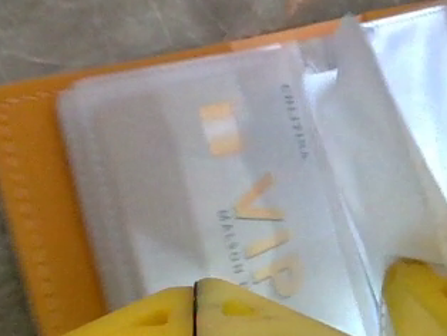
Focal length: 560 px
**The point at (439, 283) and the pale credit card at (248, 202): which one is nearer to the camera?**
point at (439, 283)

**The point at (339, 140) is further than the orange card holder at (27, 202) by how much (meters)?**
0.025

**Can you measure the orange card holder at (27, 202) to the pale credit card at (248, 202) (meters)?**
0.045

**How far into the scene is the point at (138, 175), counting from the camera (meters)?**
0.110

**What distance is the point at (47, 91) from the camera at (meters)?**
0.108

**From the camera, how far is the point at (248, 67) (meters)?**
0.123

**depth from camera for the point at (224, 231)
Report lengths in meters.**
0.118

